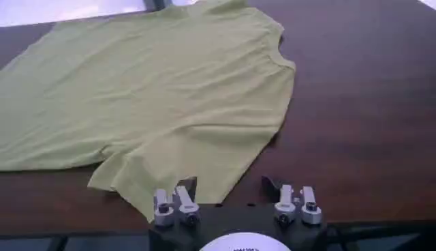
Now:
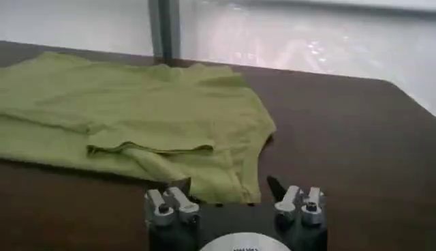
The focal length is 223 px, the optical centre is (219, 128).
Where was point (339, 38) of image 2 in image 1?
out of view
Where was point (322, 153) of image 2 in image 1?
[330, 61]
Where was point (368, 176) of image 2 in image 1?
[372, 70]
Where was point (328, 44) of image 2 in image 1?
out of view
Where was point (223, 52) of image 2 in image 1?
out of view
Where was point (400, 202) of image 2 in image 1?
[400, 83]
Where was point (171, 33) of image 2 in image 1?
out of view
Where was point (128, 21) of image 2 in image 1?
out of view
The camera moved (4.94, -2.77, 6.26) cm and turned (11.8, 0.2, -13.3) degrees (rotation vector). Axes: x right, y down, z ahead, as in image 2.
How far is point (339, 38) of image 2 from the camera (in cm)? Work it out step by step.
Same point in image 1: out of view, so can't triangulate
Depth by eye: about 71.3 cm
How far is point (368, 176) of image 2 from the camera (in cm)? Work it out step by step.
Same point in image 1: (372, 70)
Lens distortion: small
With the camera's turn undone = (372, 70) rotated by (-11.8, -0.2, 13.3) degrees = (372, 152)
Disparity in y = 152 - 176 = -24 px
Pixels from centre = 152 - 128 = 24 px
Depth = (focal length * move down - pixels from centre * move ahead) / disparity = (223 * (-2.77) - 24 * 6.26) / (-24) = (-617.71 - 150.24) / (-24) = -767.95 / (-24) = 32.0 cm
